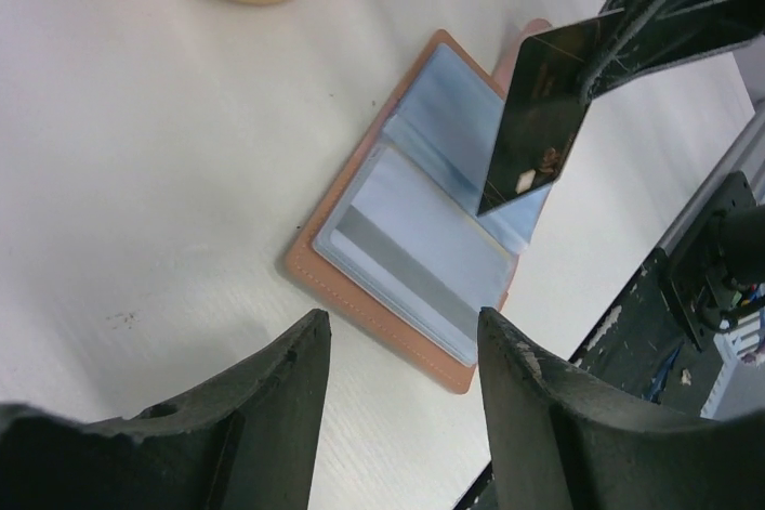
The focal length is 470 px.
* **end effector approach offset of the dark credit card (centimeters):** 8.0
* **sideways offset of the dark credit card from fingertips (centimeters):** 5.5 to the right
